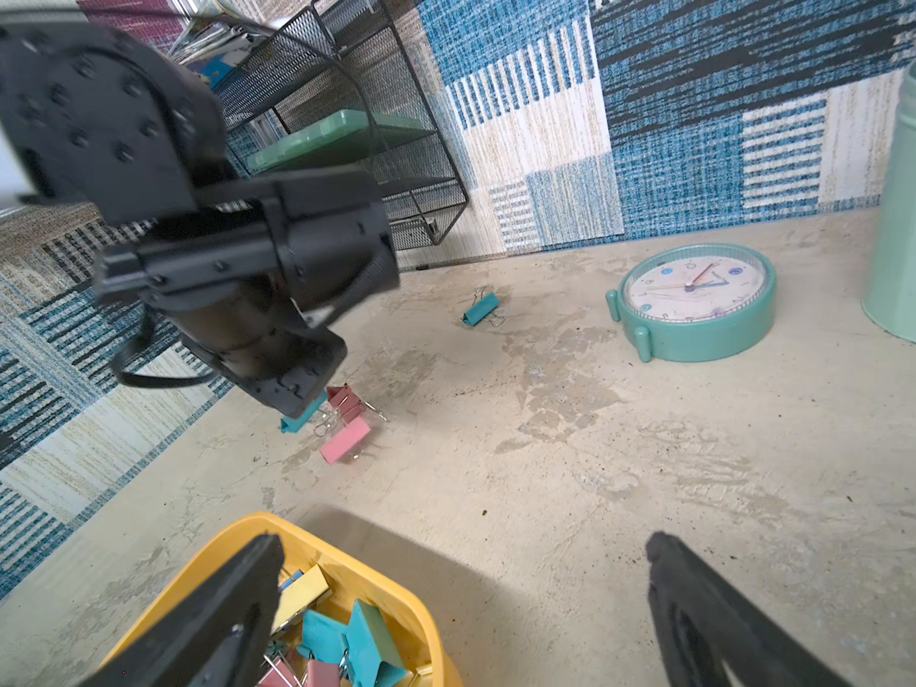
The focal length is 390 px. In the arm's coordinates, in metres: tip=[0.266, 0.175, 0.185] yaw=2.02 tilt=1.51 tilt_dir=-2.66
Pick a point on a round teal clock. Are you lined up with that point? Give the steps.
Round teal clock: at (693, 304)
Going straight down, the gripper lands: below the image
Offset right in the image ~ 0.165 m
Offset up in the image ~ 0.257 m
Image right, in the arm's axes = (cos(yaw), sin(yaw)) = (cos(2.02), sin(2.02)) = (-0.434, 0.901)
Image up, in the arm's axes = (-sin(yaw), cos(yaw)) = (-0.901, -0.434)
Move = offset right * image right + offset up * image up = 0.165 * (-0.434, 0.901) + 0.257 * (-0.901, -0.434) = (-0.303, 0.037) m
Goal = tip + move = (0.266, 0.175) + (-0.303, 0.037) = (-0.037, 0.212) m
Distance to move = sqrt((-0.303)**2 + 0.037**2) = 0.305 m
Lined up (within 0.02 m)? 0.305 >= 0.02, so no
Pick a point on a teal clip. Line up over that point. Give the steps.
Teal clip: at (490, 301)
Going straight down, the gripper lands: below the image
Offset right in the image ~ -0.020 m
Offset up in the image ~ 0.427 m
Image right, in the arm's axes = (cos(yaw), sin(yaw)) = (cos(2.02), sin(2.02)) = (-0.434, 0.901)
Image up, in the arm's axes = (-sin(yaw), cos(yaw)) = (-0.901, -0.434)
Move = offset right * image right + offset up * image up = -0.020 * (-0.434, 0.901) + 0.427 * (-0.901, -0.434) = (-0.376, -0.203) m
Goal = tip + move = (0.266, 0.175) + (-0.376, -0.203) = (-0.110, -0.028) m
Distance to move = sqrt((-0.376)**2 + (-0.203)**2) = 0.427 m
Already lined up (within 0.02 m)? 0.427 >= 0.02, so no
